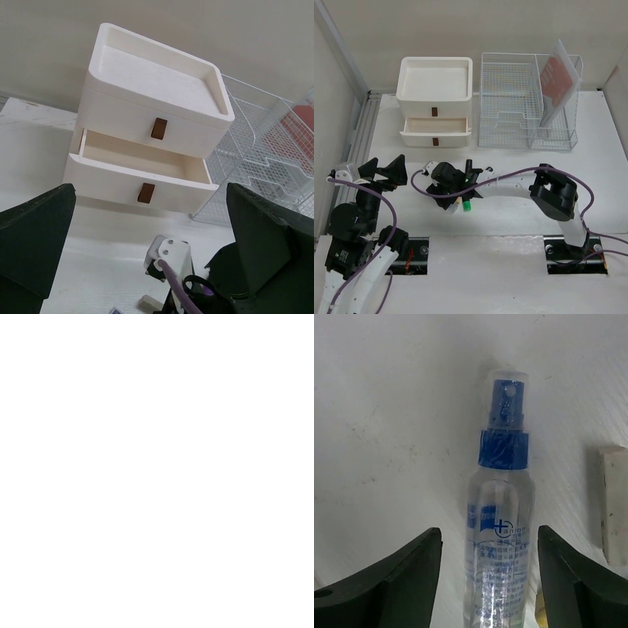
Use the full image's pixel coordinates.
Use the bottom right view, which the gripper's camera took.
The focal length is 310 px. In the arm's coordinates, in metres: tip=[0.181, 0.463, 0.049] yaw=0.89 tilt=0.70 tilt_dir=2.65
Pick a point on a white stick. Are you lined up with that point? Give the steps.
White stick: pixel (616, 504)
Where the gripper would land if lowered straight down: (489, 532)
Error right in the image ≈ 0.058 m
Error up in the image ≈ 0.015 m
Image right, in the arm's axes = (cos(yaw), sin(yaw)) = (cos(0.89), sin(0.89)) = (0.629, 0.777)
Image up, in the arm's axes = (-sin(yaw), cos(yaw)) = (-0.777, 0.629)
Move = error right × image right + error up × image up = 0.058 × (0.629, 0.777) + 0.015 × (-0.777, 0.629) = (0.025, 0.055) m
Goal = tip + move = (0.181, 0.463) + (0.025, 0.055) = (0.206, 0.518) m
Distance to move = √(0.025² + 0.055²) = 0.060 m
Lined up (within 0.02 m)? 0.060 ≥ 0.02, so no
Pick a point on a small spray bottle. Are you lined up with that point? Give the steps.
Small spray bottle: pixel (500, 561)
Where the gripper would land if lowered straight down: (489, 532)
Error right in the image ≈ 0.007 m
Error up in the image ≈ -0.011 m
Image right, in the arm's axes = (cos(yaw), sin(yaw)) = (cos(0.89), sin(0.89)) = (0.629, 0.777)
Image up, in the arm's axes = (-sin(yaw), cos(yaw)) = (-0.777, 0.629)
Move = error right × image right + error up × image up = 0.007 × (0.629, 0.777) + (-0.011) × (-0.777, 0.629) = (0.013, -0.001) m
Goal = tip + move = (0.181, 0.463) + (0.013, -0.001) = (0.194, 0.462) m
Distance to move = √(0.013² + (-0.001)²) = 0.013 m
Lined up (within 0.02 m)? 0.013 < 0.02, so yes
